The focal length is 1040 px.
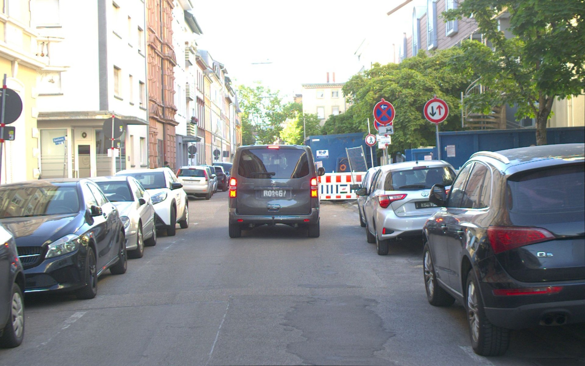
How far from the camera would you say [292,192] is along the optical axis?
2029 centimetres

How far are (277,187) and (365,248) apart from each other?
242 cm

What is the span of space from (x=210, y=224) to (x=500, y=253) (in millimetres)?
18964

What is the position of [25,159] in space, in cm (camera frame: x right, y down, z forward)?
(-681, -49, 2679)

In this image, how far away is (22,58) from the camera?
2557 centimetres

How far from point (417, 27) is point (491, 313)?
72402mm

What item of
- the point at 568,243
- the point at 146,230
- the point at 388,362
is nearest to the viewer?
the point at 568,243

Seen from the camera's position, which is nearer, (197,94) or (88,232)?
(88,232)

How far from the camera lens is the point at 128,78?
4613cm

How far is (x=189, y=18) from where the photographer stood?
7383 centimetres

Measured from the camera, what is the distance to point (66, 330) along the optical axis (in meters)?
10.4

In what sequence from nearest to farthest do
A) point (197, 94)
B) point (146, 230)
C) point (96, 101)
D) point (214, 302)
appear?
point (214, 302) → point (146, 230) → point (96, 101) → point (197, 94)

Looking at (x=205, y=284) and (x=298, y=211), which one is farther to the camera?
(x=298, y=211)

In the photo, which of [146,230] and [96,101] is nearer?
[146,230]

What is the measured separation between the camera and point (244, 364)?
8.18 meters

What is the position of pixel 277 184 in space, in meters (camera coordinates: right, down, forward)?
(-0.26, 0.09, 20.40)

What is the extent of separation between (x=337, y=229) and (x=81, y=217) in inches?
460

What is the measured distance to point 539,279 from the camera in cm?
779

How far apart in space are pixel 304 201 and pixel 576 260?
12.8 m

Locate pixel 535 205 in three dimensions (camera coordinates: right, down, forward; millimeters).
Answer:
(2217, 235, 9453)

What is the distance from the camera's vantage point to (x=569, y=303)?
25.5ft

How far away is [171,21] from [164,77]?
4464mm

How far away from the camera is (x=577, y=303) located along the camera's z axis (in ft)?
25.3
